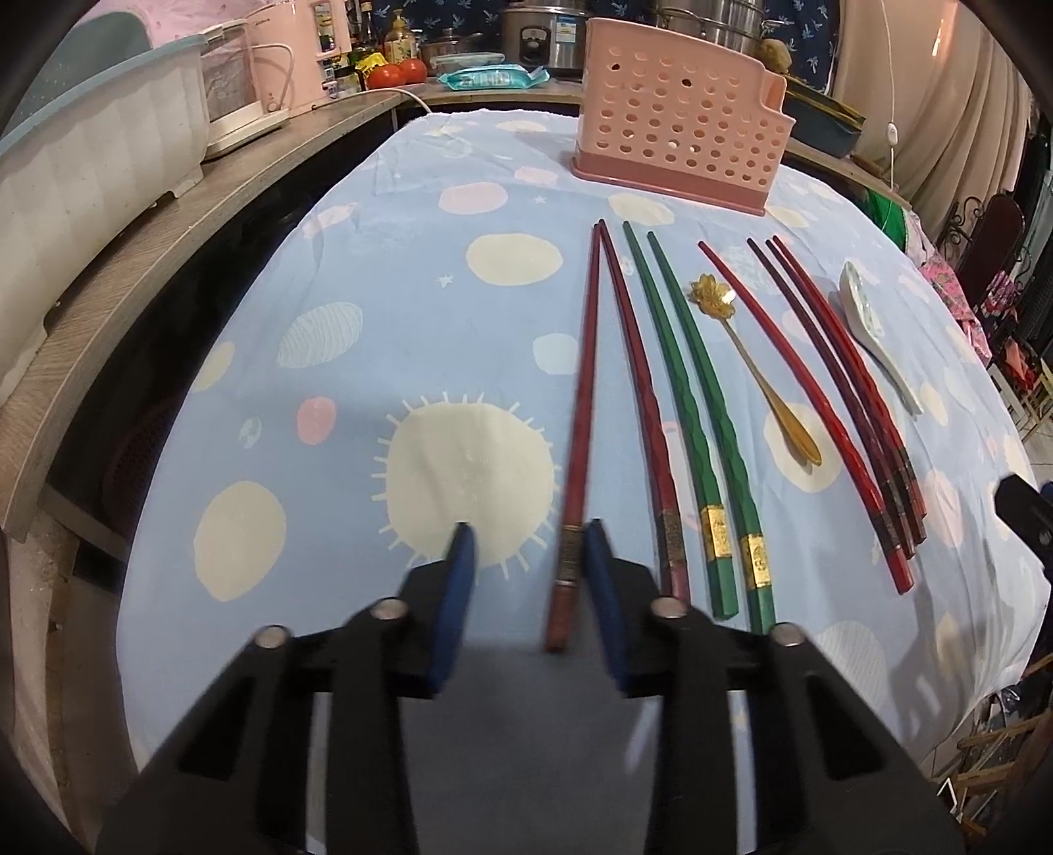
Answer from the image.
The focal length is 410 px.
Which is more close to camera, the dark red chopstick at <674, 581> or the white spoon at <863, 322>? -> the dark red chopstick
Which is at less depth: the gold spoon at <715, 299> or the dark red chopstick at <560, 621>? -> the dark red chopstick
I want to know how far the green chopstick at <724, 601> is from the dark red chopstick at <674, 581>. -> approximately 0.019 m
